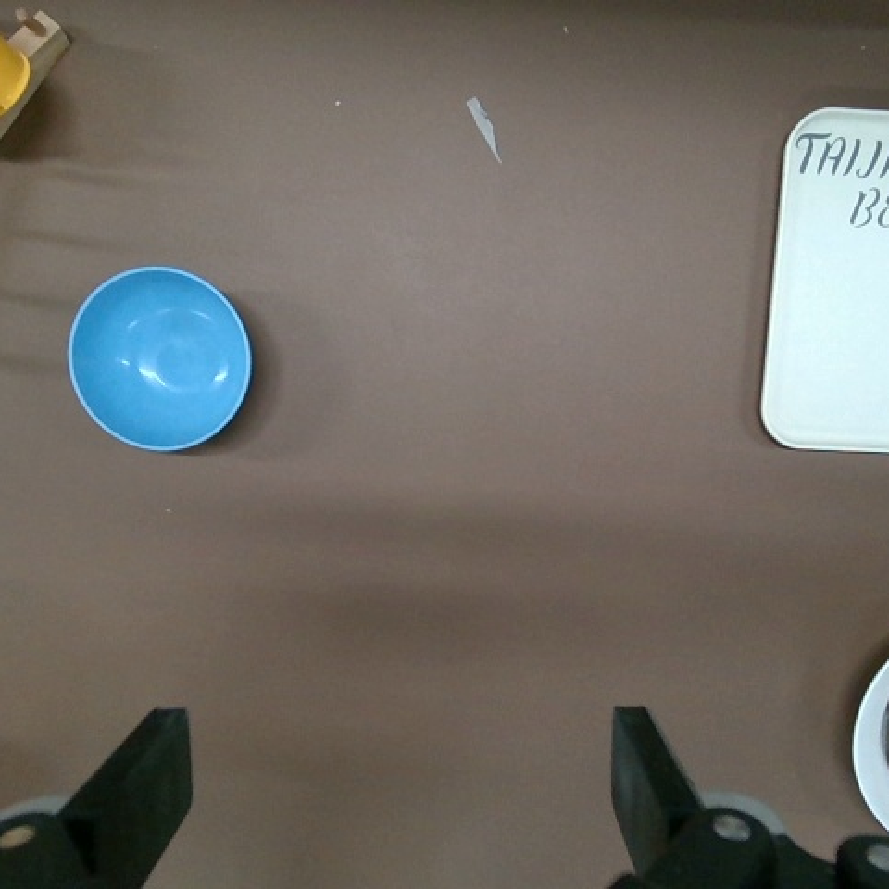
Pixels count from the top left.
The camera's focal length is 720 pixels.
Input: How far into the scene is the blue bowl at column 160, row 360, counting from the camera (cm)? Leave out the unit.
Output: 56.3
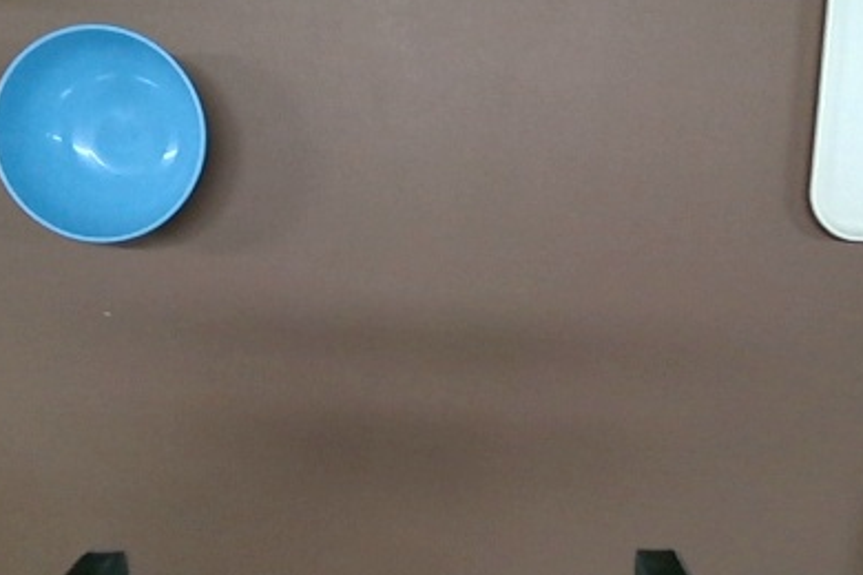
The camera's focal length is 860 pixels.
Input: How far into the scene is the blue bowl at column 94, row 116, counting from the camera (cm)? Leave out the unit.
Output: 56.5
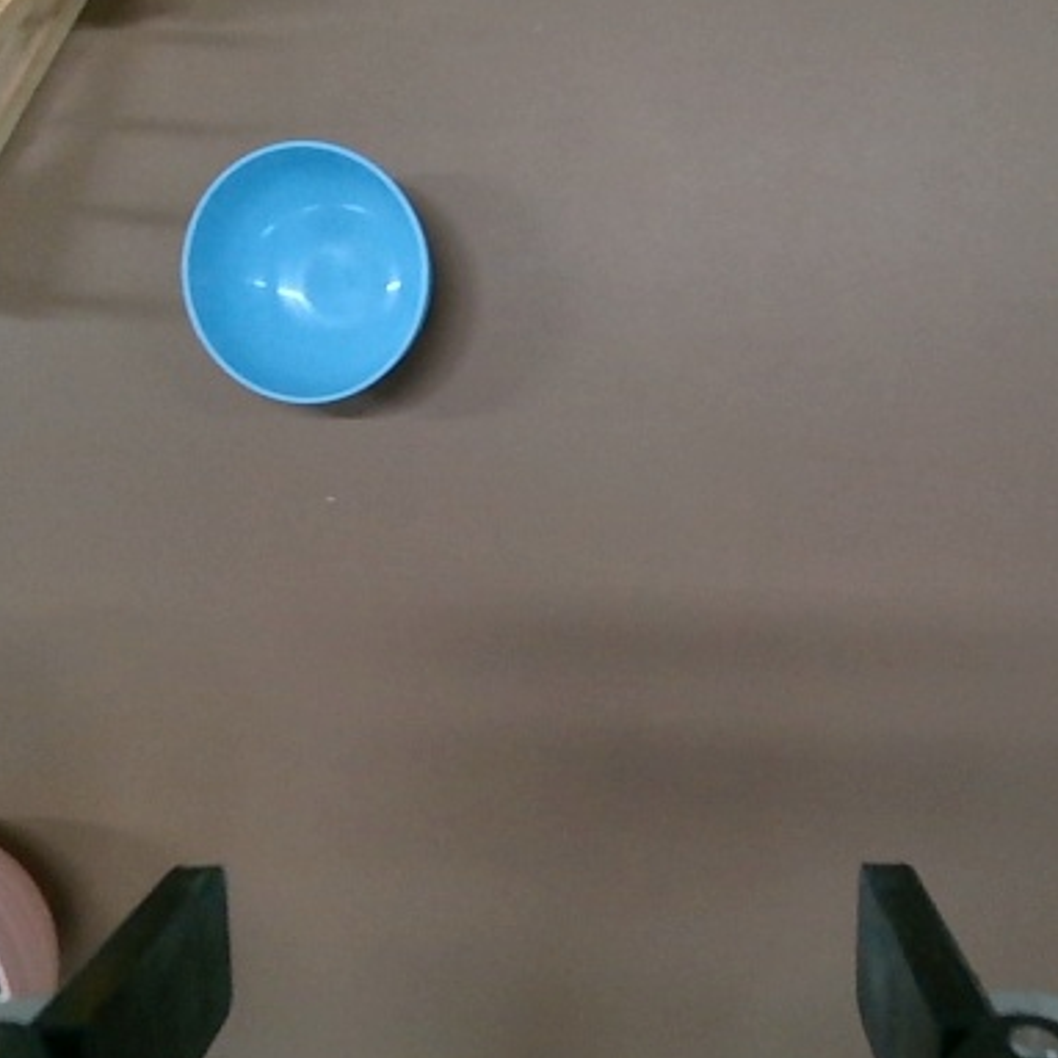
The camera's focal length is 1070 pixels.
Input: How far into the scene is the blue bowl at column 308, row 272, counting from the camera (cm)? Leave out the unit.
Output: 59.3
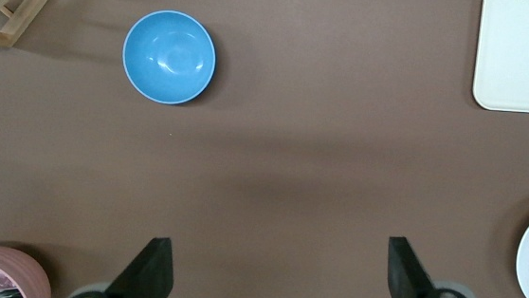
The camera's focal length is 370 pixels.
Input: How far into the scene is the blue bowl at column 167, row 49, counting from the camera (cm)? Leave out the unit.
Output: 56.4
